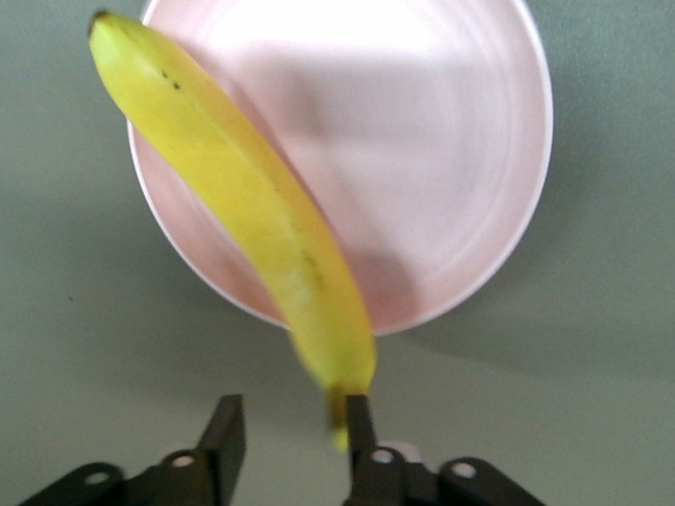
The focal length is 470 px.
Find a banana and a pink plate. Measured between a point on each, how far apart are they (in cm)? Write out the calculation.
Banana: pixel (155, 82), depth: about 16.8 cm
Pink plate: pixel (395, 77), depth: about 20.5 cm
Difference across the image: about 9.4 cm
Depth difference = 20.5 - 16.8 = 3.7 cm
Total distance = sqrt(difference across the image^2 + depth difference^2) = sqrt(9.4^2 + 3.7^2) = 10.1 cm
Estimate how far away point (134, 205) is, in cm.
28.0
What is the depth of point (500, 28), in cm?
18.1
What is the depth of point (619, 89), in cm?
18.9
